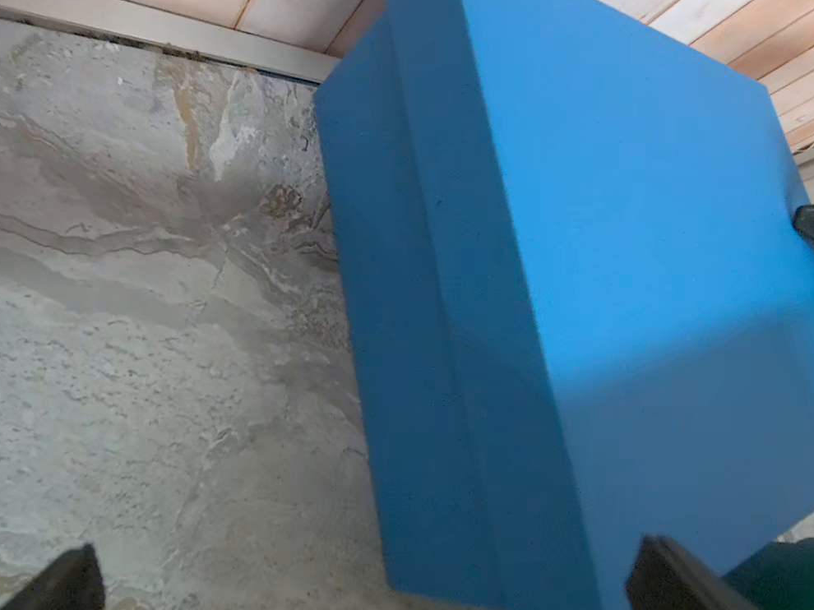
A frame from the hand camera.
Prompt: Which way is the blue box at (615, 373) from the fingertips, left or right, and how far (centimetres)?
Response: 9 to the right

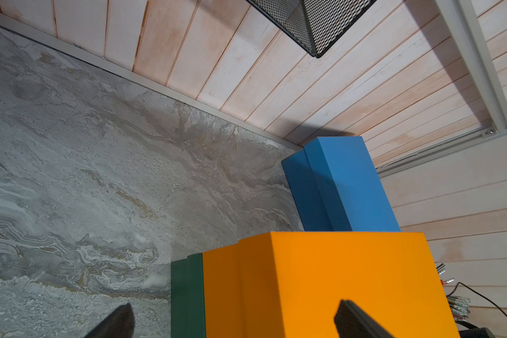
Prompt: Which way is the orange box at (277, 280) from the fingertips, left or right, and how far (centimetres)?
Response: 3 to the right

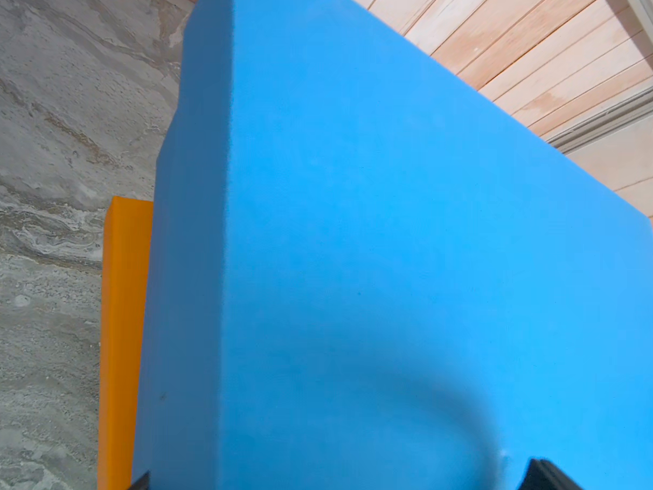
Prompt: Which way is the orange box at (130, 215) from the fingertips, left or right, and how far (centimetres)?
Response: 10 to the left

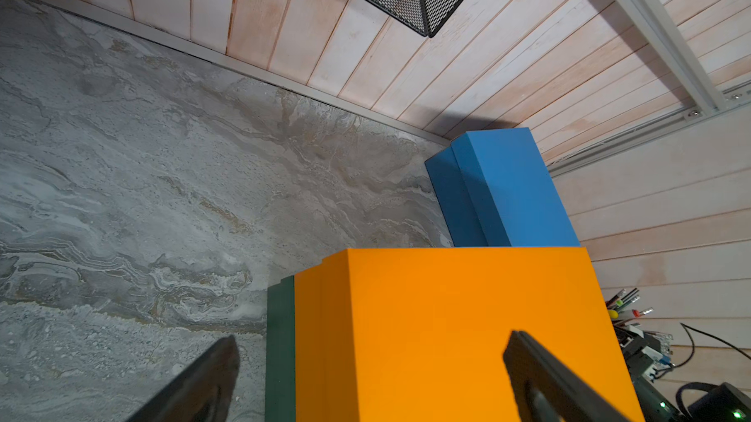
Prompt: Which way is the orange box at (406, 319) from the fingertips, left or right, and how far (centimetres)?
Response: 2 to the right

